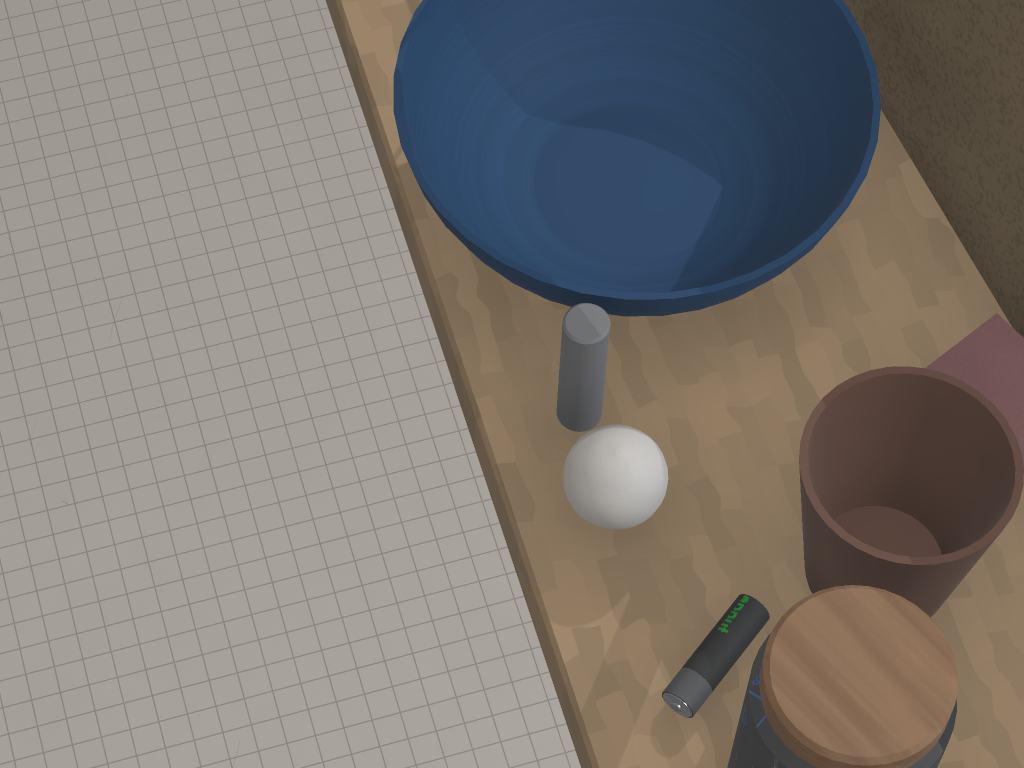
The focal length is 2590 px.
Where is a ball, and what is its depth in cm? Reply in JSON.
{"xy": [615, 477], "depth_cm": 95.7}
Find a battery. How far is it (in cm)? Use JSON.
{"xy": [715, 656], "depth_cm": 94.8}
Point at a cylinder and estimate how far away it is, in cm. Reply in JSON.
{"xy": [582, 366], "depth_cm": 96.4}
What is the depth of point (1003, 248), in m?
1.018
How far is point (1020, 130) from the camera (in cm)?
96.7
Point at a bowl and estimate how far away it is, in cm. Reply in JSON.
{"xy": [637, 140], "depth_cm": 107.3}
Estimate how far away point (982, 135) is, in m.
1.001
